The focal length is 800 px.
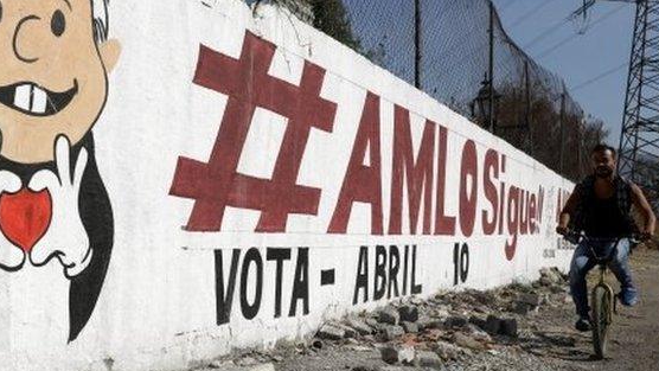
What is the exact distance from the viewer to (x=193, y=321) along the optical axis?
4.26 m

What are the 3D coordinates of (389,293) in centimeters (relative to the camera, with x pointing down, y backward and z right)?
(93, -706, 51)

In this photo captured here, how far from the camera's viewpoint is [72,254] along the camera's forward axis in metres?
3.34

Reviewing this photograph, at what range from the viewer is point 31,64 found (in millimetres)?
3086

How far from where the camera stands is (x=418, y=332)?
6.27 m

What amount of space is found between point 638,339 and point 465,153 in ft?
10.4

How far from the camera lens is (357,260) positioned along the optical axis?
6.38 m

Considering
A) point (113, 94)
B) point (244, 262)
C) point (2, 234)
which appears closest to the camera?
point (2, 234)

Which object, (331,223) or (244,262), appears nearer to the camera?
(244,262)

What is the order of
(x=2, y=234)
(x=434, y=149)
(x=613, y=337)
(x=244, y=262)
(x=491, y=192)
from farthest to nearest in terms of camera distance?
(x=491, y=192)
(x=434, y=149)
(x=613, y=337)
(x=244, y=262)
(x=2, y=234)

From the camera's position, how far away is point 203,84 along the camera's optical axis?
4312 millimetres

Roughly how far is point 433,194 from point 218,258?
408 cm

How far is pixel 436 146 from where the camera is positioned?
27.4ft

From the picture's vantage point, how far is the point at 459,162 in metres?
9.18

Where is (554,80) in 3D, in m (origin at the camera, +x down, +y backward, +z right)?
(-1.94, -14.99, 4.10)

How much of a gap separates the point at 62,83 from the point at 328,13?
3.27 m

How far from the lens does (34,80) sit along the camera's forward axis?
3.10 meters

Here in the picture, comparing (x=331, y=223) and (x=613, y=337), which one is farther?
(x=613, y=337)

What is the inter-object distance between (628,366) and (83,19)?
424 centimetres

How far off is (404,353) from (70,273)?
236 centimetres

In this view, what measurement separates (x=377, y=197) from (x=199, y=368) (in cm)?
286

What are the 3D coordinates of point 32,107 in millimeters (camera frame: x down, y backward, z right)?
(-309, -3088, -1177)

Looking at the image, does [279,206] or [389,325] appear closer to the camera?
[279,206]
